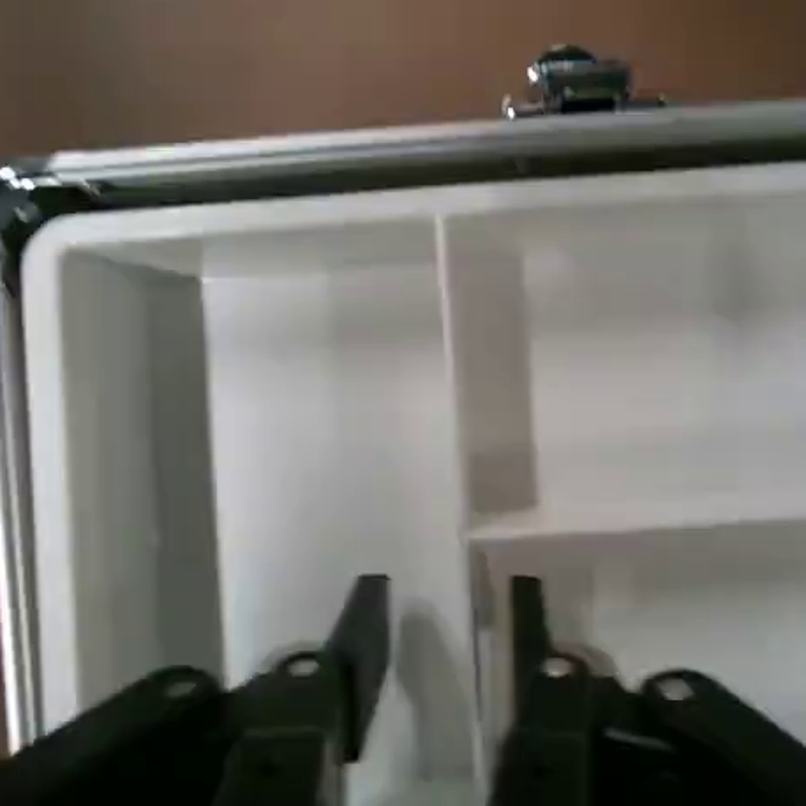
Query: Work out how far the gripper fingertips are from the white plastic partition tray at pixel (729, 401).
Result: 82 mm
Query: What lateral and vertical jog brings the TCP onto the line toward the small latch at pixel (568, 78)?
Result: right: 25 mm / up: 116 mm
